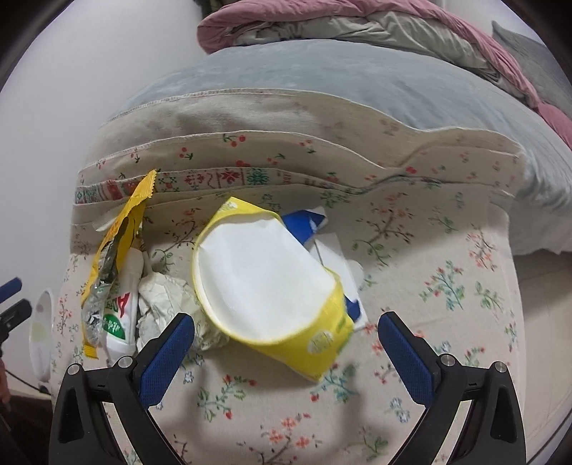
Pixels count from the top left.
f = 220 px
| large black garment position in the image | Not in frame |
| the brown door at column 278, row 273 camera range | Not in this picture |
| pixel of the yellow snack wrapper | column 121, row 246 |
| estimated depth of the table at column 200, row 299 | No table visible |
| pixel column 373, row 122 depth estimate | 12.3 centimetres |
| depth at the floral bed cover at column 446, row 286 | 15.7 centimetres |
